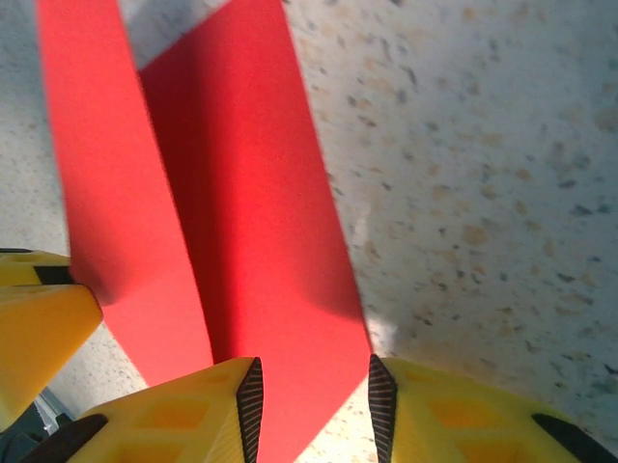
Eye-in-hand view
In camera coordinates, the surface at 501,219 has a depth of 6.8 cm.
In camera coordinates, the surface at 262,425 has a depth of 14.9 cm.
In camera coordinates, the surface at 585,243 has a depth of 6.1 cm.
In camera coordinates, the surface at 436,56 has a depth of 6.6 cm.
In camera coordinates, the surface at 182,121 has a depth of 11.5 cm.
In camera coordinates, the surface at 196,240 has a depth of 12.8 cm.
